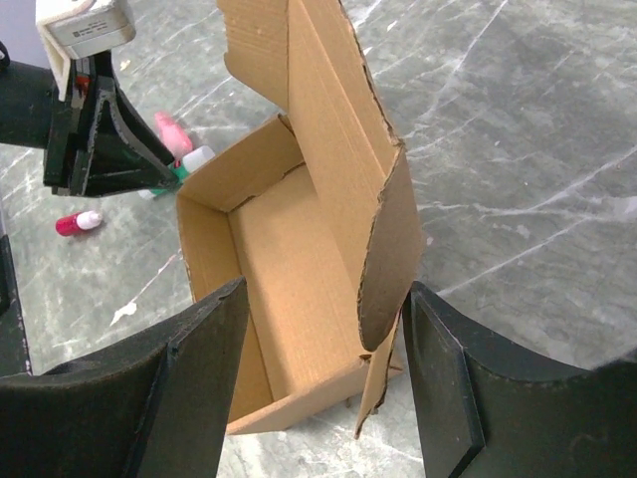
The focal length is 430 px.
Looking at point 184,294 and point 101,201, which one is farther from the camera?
point 101,201

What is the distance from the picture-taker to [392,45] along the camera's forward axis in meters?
0.34

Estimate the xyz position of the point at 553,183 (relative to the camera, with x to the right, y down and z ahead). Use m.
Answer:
(0.135, -0.032, 0.240)

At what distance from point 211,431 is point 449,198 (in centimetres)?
20.8

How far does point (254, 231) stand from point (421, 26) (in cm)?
20.8

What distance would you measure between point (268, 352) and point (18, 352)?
309mm

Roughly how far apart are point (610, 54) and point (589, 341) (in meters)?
0.17

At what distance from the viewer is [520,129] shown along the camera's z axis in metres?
0.26

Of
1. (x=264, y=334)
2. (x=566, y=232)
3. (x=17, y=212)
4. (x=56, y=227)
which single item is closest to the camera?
(x=566, y=232)

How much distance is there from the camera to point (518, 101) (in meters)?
0.27

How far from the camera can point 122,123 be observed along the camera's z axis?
32.5 cm

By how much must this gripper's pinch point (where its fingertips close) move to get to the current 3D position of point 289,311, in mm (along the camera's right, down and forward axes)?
(-23, 32, 152)

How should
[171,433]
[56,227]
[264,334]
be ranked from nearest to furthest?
[171,433] → [264,334] → [56,227]

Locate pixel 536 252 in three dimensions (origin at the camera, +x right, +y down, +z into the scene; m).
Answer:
(0.121, 0.007, 0.231)

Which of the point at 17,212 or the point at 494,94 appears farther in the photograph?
the point at 17,212

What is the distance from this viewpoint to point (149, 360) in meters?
0.08

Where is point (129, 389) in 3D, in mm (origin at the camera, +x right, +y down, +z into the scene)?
(-29, 23, 68)

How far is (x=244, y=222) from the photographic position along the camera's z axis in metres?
0.35

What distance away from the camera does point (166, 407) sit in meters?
0.08

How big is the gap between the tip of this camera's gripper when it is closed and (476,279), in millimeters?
129

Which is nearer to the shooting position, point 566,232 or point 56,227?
point 566,232

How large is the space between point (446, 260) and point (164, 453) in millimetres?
206

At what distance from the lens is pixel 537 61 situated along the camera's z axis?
0.891 ft

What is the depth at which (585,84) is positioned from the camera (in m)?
0.25

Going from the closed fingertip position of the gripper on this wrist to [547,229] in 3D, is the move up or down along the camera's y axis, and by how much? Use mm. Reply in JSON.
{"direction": "up", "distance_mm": 23}

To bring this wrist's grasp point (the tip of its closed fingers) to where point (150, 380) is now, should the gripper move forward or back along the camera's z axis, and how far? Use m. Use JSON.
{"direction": "back", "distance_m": 0.073}

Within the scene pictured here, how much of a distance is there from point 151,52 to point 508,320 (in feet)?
1.69
